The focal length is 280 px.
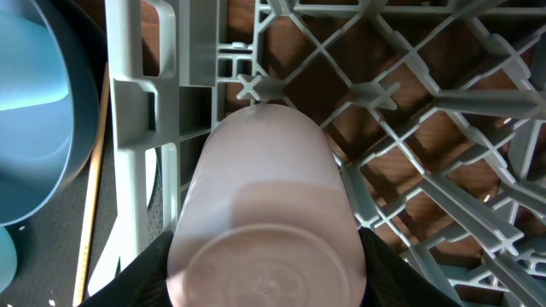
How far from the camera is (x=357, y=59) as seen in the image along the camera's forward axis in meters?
0.185

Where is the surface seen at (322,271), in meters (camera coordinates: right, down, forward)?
(0.014, 0.031, 0.071)

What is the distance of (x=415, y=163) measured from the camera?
17.7 centimetres

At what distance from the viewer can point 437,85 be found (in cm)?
16.7

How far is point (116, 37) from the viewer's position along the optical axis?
11.0 centimetres

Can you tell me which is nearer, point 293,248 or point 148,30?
point 293,248

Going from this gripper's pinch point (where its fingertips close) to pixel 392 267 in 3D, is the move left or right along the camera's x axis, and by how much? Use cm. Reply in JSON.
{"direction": "right", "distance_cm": 3.1}

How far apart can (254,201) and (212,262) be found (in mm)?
19

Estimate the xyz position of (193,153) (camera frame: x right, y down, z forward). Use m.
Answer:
(-0.051, 0.001, 0.183)

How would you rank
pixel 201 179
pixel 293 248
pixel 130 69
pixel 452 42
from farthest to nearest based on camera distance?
pixel 452 42 > pixel 130 69 > pixel 201 179 > pixel 293 248

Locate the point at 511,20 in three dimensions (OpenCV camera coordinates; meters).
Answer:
(0.139, -0.076, 0.158)

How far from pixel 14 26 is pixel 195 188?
181mm

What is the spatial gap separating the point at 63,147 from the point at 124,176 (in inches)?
6.34

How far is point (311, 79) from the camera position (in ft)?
0.630

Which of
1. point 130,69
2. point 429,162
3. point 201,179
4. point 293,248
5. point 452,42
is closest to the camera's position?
point 293,248

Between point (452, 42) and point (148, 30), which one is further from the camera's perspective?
point (148, 30)

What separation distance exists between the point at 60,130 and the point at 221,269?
23.9 centimetres

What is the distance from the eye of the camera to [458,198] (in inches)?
5.36

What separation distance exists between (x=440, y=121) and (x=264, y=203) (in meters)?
0.163

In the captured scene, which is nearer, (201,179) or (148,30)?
(201,179)

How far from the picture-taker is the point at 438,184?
0.157 meters

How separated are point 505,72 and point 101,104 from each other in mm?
283

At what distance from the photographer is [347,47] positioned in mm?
184

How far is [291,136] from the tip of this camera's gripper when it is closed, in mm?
42

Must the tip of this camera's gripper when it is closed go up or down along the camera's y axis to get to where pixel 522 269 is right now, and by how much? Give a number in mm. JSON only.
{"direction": "down", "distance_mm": 38}

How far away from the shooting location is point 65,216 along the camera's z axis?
0.258m

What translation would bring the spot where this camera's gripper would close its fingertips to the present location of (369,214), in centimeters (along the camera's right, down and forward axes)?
(4.1, -0.9, 2.0)
